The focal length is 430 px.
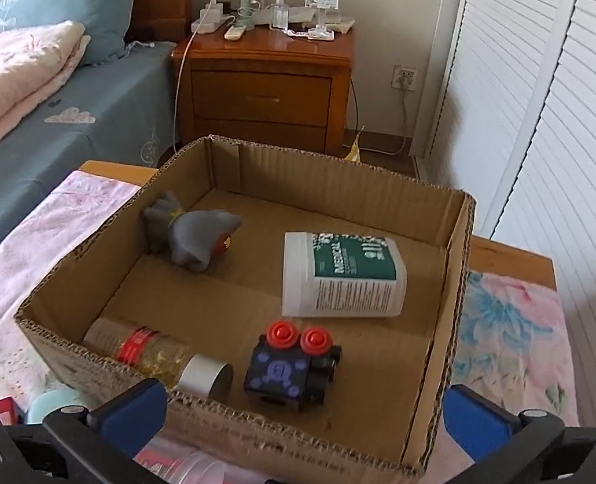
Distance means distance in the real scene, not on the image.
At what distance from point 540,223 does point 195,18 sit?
115.8 cm

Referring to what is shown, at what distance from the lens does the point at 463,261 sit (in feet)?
0.912

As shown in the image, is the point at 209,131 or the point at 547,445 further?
the point at 209,131

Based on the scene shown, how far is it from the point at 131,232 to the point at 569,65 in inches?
24.26

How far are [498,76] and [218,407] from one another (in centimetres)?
94.5

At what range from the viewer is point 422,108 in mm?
1456

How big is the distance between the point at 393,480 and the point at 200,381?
11.6 centimetres

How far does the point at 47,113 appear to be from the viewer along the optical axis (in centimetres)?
81.9

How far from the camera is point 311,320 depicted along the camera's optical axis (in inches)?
11.96

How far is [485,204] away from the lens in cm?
89.8

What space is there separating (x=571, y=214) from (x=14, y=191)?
0.849 meters

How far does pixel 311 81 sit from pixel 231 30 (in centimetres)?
28.5

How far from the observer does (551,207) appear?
563 mm

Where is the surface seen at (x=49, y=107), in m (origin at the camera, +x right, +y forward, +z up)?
(-0.565, 0.839, 0.320)

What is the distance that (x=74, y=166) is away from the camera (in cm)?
73.4

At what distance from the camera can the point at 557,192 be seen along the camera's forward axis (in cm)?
54.6

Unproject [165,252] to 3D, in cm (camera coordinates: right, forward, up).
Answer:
(-11.1, 35.1, -0.7)

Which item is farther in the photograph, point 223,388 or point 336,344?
point 336,344

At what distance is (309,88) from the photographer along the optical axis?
3.543ft

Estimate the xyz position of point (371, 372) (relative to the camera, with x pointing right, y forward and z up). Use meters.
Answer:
(0.049, 0.276, -0.086)

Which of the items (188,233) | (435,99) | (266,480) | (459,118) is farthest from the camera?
(435,99)

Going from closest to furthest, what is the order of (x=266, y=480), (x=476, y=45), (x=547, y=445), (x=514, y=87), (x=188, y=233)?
(x=547, y=445) → (x=266, y=480) → (x=188, y=233) → (x=514, y=87) → (x=476, y=45)

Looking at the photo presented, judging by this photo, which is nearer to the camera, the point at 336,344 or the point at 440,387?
the point at 440,387
